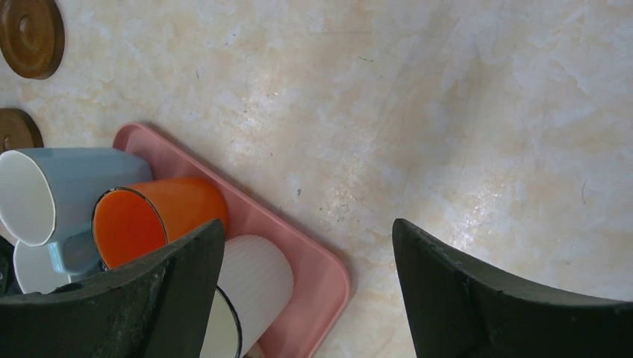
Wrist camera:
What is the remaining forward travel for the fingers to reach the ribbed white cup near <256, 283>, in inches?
roughly 1.0 in
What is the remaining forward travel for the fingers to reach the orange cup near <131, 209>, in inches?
roughly 3.5 in
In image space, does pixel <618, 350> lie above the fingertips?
no
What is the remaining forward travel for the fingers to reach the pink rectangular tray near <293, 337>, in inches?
roughly 0.4 in
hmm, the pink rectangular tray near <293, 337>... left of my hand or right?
left
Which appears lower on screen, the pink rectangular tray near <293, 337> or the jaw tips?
the pink rectangular tray near <293, 337>
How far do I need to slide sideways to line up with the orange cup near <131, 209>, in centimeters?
16.4 cm to the left
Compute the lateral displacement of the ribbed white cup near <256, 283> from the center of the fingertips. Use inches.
1.7 in to the left
